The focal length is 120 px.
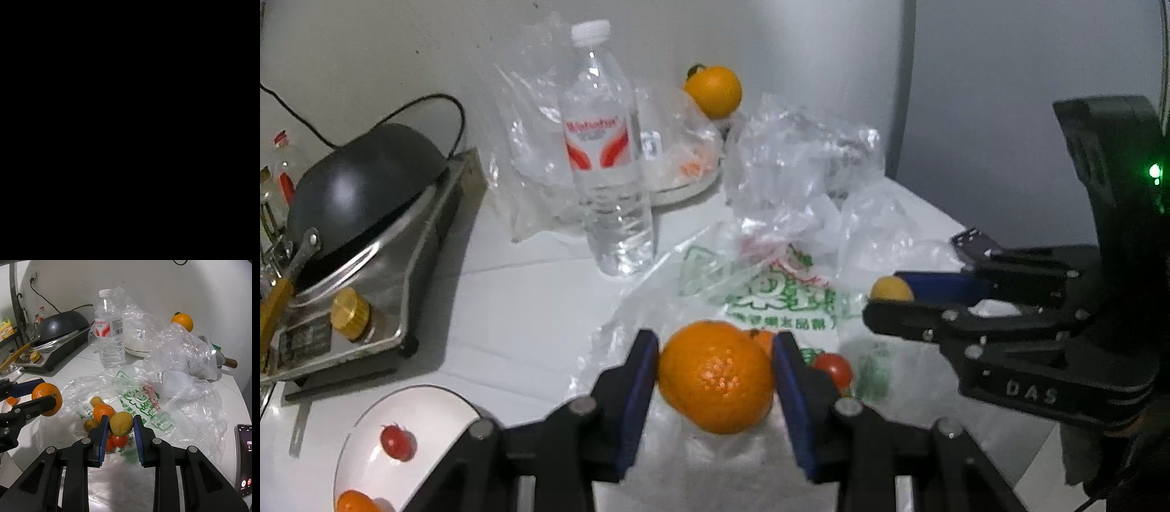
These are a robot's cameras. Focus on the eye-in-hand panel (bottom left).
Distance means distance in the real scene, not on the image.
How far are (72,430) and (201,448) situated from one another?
0.737 feet

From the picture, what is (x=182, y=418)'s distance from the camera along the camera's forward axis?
201 mm

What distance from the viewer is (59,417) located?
214 millimetres

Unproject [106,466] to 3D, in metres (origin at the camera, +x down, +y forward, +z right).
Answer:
(0.124, 0.151, -0.028)

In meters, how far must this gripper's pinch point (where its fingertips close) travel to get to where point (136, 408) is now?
0.113

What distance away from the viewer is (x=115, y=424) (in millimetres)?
109

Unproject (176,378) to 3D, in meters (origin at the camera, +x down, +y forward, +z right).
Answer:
(-0.013, 0.204, 0.092)

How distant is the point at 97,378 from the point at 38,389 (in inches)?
5.80

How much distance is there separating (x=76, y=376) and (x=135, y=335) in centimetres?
22.4

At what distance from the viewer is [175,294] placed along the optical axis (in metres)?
0.391

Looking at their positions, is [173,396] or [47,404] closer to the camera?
[47,404]

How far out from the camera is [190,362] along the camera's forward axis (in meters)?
0.193

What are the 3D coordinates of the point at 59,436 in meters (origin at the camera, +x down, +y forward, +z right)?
(0.097, 0.188, -0.126)

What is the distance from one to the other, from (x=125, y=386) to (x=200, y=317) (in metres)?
0.506

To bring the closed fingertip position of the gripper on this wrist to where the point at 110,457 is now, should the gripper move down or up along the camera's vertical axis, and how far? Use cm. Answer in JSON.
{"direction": "down", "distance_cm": 7.6}

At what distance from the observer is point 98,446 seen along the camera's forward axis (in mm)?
73

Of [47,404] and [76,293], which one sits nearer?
[47,404]

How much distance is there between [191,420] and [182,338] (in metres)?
0.153

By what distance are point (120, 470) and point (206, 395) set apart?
189 millimetres

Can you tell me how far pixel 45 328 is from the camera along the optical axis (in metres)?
0.393

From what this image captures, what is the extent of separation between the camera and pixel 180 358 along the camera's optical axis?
0.664 ft

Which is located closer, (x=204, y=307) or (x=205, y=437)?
(x=205, y=437)

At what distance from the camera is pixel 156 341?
0.745 feet

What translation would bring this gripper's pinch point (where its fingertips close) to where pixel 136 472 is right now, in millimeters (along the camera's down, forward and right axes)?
(90, 13, 21)

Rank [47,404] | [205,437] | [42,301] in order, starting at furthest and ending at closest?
[42,301]
[205,437]
[47,404]

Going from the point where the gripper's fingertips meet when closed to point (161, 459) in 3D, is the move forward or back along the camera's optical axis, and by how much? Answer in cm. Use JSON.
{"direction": "back", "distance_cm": 7.0}

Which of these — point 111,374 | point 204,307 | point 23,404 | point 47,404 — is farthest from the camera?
point 204,307
